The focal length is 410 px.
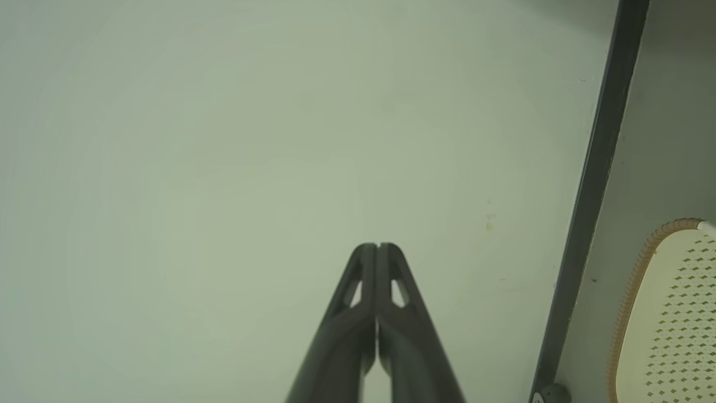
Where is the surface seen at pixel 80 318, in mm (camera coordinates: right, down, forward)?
(-473, 200, 701)

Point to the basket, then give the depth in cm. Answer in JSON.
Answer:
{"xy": [690, 345], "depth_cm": 45.2}

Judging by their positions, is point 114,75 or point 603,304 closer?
point 114,75

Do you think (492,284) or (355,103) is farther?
(492,284)

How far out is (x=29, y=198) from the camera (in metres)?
0.614

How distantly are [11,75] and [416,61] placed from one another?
0.527 metres

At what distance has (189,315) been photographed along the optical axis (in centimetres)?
72.0

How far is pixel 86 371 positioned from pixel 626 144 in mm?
1031

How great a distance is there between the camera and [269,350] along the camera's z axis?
0.777 m

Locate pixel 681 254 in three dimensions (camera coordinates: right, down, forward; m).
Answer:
(0.355, 0.056, 0.403)

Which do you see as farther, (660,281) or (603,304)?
(603,304)

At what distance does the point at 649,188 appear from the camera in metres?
0.580

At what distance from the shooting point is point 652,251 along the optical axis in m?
0.402

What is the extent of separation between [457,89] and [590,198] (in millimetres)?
322

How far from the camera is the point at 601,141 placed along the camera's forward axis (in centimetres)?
64.7

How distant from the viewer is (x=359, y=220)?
682 mm

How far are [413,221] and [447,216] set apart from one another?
0.195 ft

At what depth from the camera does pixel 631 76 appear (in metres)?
0.607
